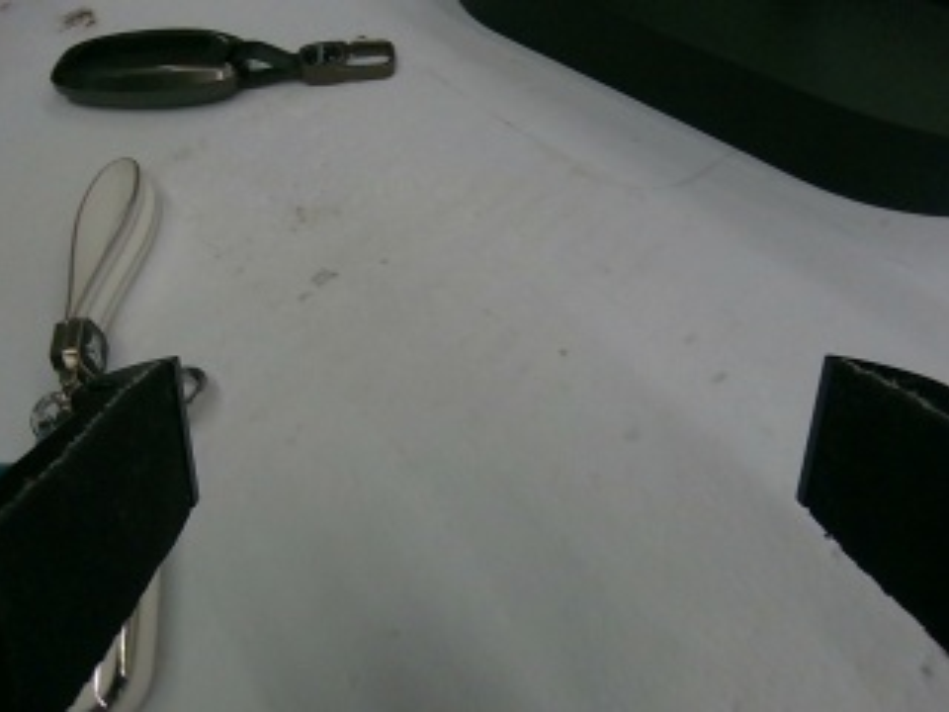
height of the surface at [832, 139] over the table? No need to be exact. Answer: 18mm.
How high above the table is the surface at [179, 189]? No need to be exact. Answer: 0mm.
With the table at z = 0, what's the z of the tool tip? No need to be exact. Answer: 64mm.
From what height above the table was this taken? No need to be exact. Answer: 162mm.
